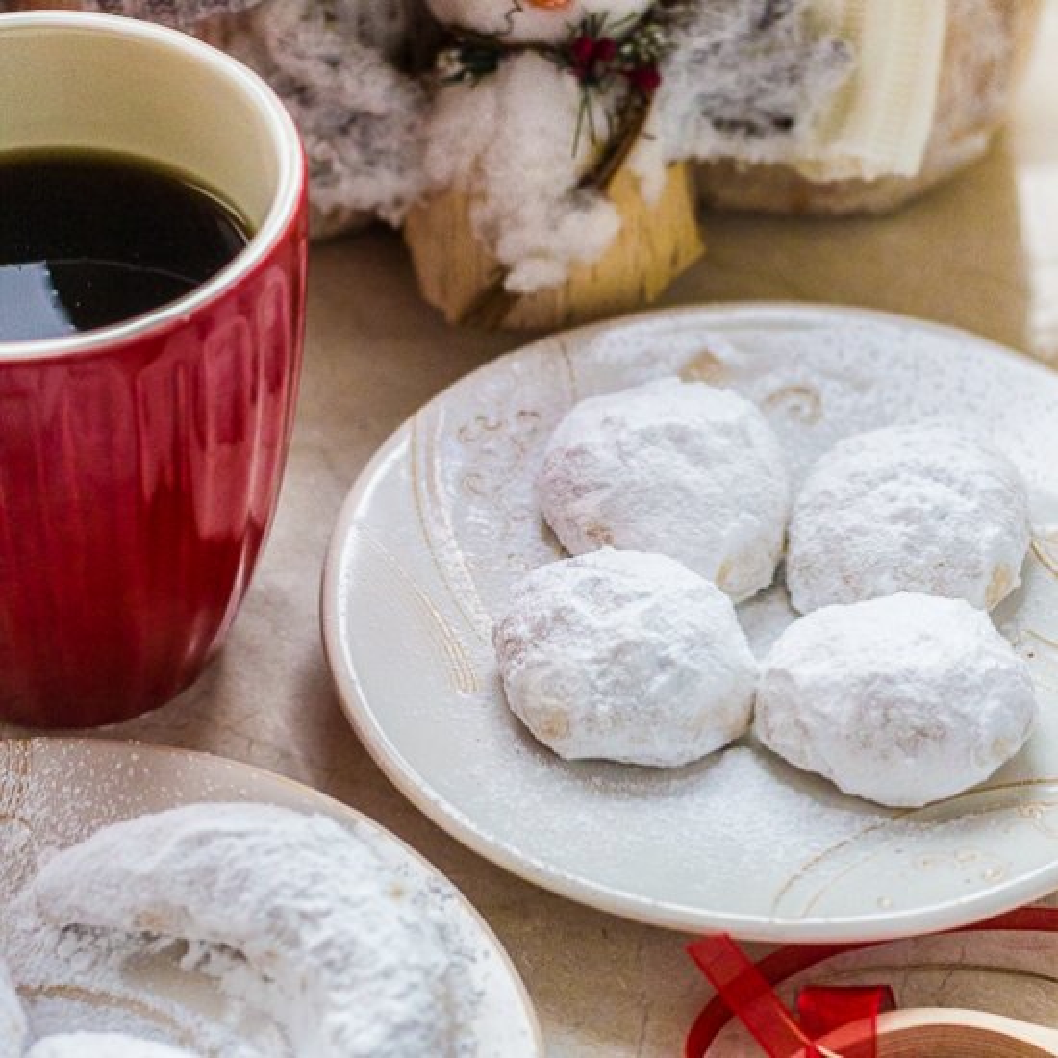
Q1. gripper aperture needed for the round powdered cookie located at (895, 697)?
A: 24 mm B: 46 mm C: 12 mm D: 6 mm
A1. B

